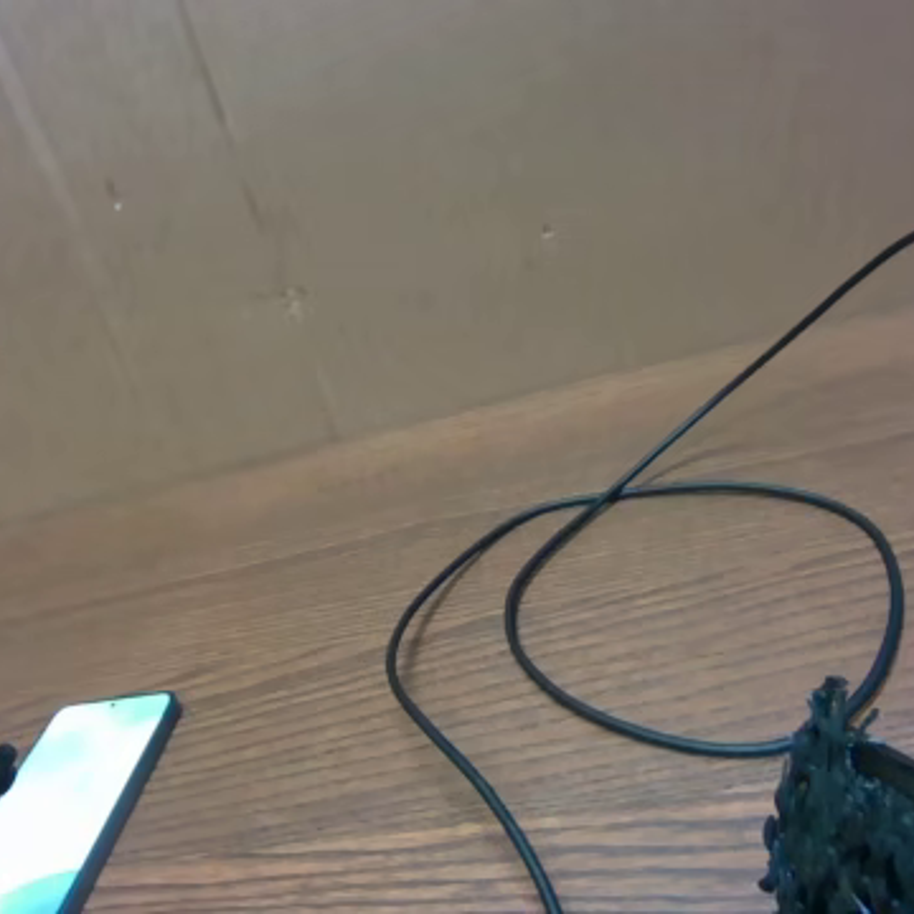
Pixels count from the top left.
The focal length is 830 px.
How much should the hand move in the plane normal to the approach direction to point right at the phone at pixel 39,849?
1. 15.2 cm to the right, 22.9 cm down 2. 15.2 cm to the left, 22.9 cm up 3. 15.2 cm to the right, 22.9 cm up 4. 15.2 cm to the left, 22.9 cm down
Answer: 4
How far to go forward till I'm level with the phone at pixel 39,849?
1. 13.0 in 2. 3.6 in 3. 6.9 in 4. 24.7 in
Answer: 3
